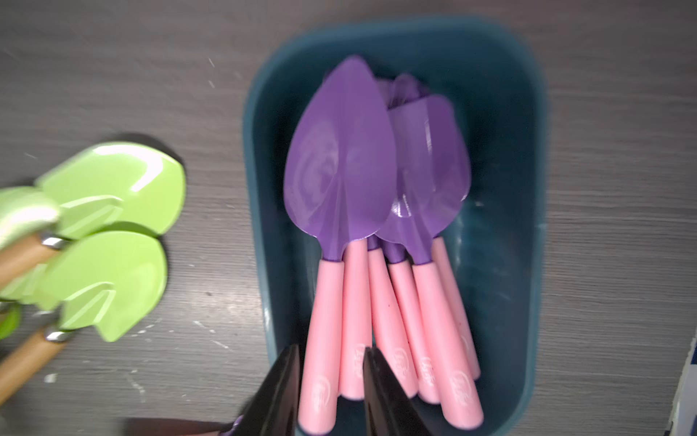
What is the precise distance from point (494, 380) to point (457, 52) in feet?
0.656

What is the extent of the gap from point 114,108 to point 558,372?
434 millimetres

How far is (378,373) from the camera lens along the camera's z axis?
7.8 cm

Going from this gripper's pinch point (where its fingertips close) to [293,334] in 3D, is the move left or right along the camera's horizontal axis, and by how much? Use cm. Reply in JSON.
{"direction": "left", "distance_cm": 3.2}

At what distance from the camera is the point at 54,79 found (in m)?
0.188

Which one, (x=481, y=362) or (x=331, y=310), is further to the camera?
(x=481, y=362)

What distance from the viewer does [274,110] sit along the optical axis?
0.147 m

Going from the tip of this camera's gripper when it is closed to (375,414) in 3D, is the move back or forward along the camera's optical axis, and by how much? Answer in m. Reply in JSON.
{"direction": "back", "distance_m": 0.028}

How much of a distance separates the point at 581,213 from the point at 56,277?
1.414 feet

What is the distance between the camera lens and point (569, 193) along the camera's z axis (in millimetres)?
200

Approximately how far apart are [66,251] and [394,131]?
265mm

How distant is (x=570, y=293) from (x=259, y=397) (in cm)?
26.7

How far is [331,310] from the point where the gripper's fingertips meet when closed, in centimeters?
6.4

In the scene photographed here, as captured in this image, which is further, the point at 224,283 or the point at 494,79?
the point at 224,283

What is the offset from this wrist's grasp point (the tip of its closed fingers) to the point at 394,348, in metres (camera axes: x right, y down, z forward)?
(0.041, 0.035, 0.079)

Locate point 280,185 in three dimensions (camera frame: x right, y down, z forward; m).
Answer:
(-0.038, -0.022, 0.169)

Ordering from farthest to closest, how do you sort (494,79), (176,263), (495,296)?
(176,263) → (495,296) → (494,79)

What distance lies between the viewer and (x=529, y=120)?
13.3cm

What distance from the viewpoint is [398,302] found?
184 mm

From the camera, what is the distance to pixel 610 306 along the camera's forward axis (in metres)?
0.214

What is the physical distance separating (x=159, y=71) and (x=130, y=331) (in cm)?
20.7

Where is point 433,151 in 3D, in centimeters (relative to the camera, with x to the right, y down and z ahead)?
(6.7, -4.4, 16.6)

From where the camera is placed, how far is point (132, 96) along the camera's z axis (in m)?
0.190

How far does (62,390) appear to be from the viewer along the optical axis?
0.226 m

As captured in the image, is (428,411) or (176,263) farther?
(176,263)

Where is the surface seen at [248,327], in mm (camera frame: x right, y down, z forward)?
(-77, 89, 217)

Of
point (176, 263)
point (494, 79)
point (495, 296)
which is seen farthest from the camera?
point (176, 263)
